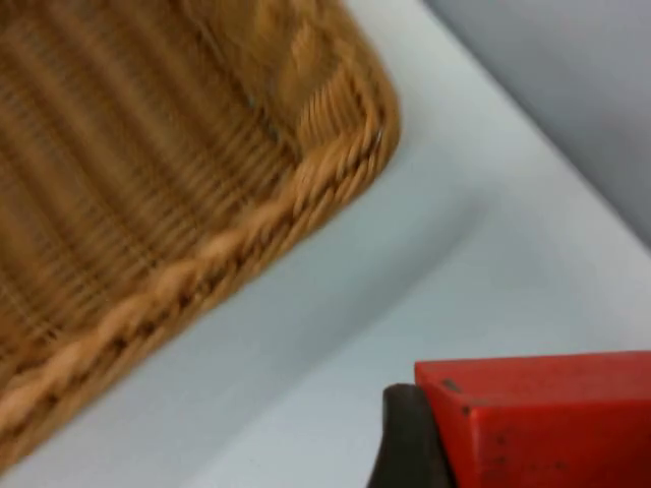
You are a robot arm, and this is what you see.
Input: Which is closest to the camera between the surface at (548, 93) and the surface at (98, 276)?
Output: The surface at (98, 276) is in front.
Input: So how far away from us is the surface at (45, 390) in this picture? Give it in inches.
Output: Its depth is about 7.9 in.
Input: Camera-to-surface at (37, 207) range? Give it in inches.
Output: 10.5 in.
